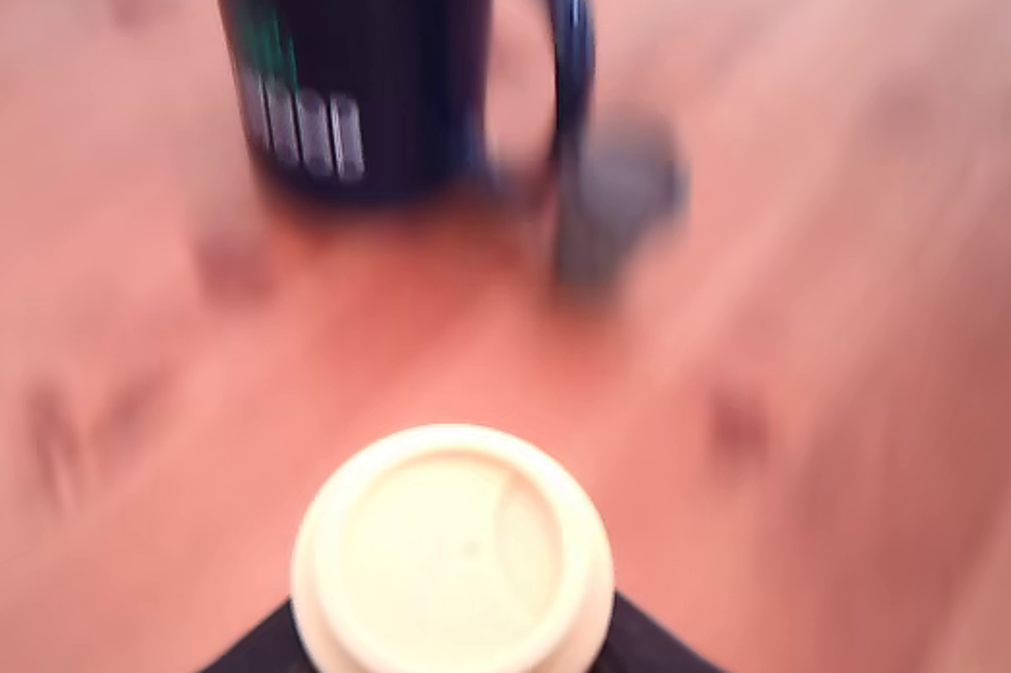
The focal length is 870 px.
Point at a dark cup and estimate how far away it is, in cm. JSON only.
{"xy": [354, 10], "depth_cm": 22.1}
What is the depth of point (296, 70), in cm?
23.9
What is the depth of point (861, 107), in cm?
31.4
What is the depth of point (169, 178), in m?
0.294
